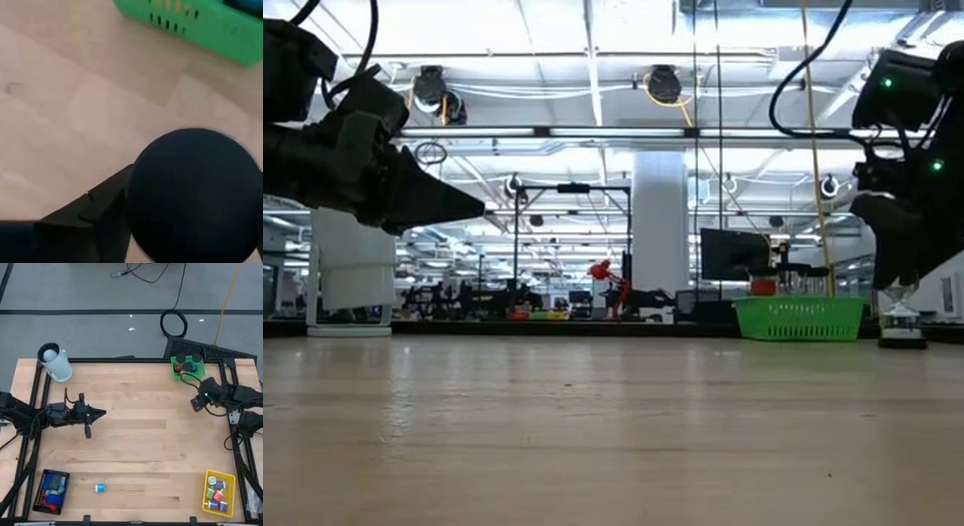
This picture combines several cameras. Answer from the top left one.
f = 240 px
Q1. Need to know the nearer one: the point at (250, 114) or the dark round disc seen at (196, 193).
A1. Pretty sure it's the dark round disc seen at (196, 193).

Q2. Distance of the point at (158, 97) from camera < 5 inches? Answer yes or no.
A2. No.

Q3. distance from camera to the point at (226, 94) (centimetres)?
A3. Estimated at 18.7 centimetres.

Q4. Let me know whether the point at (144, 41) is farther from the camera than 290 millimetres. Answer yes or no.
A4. No.

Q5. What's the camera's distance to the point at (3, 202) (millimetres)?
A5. That's 180 millimetres.

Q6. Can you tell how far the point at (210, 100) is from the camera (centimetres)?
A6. 18.7 centimetres or so.

